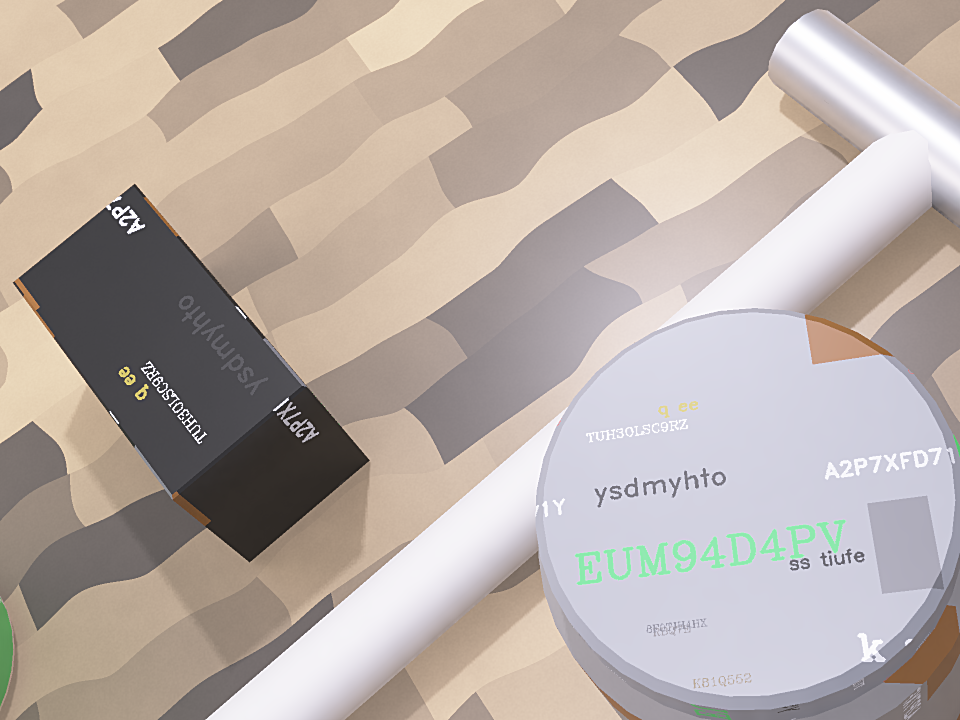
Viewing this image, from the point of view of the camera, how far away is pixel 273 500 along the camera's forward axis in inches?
17.36

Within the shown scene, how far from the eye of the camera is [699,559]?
0.931ft

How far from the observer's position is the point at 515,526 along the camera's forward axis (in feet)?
1.359

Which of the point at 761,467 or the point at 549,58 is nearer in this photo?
the point at 761,467

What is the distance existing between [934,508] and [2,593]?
308 millimetres

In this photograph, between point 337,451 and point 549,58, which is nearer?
point 337,451

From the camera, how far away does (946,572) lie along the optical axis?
0.272m

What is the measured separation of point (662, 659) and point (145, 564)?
23.2 centimetres

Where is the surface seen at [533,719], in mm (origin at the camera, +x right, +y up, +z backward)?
(15, -98, -413)

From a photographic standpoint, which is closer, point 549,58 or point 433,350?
point 433,350

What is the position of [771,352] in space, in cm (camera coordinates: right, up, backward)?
(5.7, 0.1, -29.8)

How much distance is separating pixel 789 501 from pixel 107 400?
21.8 cm

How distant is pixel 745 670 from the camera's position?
0.894 feet

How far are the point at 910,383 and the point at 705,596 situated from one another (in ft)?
0.185

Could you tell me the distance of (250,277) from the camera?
502 mm

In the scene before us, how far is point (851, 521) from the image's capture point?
0.279 meters

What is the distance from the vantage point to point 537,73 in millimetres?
508
